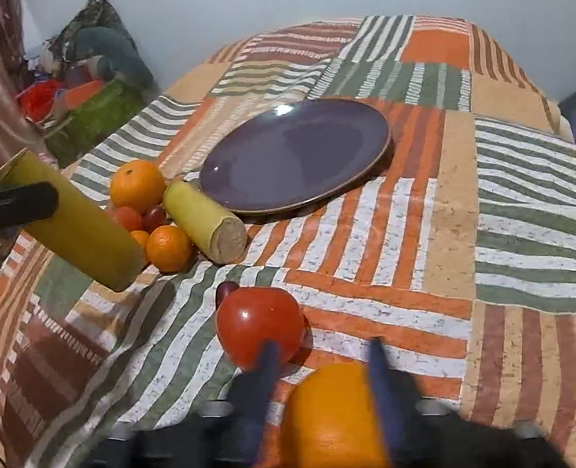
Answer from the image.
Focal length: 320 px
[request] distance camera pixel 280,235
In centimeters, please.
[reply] 23.4
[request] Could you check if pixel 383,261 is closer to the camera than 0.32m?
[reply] Yes.
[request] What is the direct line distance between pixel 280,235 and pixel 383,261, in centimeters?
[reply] 7.7
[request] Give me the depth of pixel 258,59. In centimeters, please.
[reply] 51.4
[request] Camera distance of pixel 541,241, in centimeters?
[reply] 17.1
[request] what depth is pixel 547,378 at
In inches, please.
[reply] 4.3
